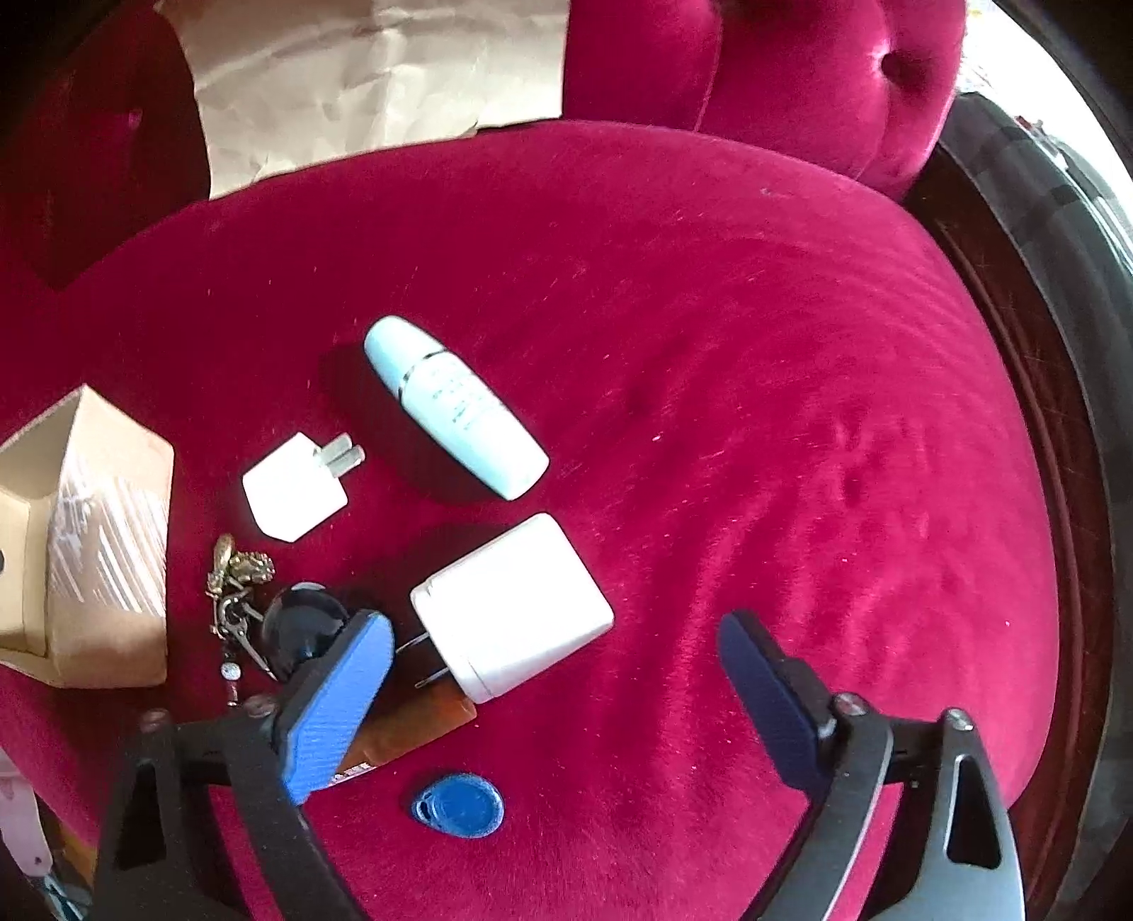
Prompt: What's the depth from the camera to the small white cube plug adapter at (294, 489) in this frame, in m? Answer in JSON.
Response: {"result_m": 0.133}

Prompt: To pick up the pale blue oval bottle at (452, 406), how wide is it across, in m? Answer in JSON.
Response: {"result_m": 0.026}

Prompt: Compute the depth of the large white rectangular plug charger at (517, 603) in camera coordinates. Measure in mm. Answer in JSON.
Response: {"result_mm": 126}

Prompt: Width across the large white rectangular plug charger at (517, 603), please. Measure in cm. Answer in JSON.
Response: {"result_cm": 5.1}

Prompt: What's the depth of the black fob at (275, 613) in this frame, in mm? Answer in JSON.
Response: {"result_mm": 112}

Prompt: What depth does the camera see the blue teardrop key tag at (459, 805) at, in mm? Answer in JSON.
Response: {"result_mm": 124}

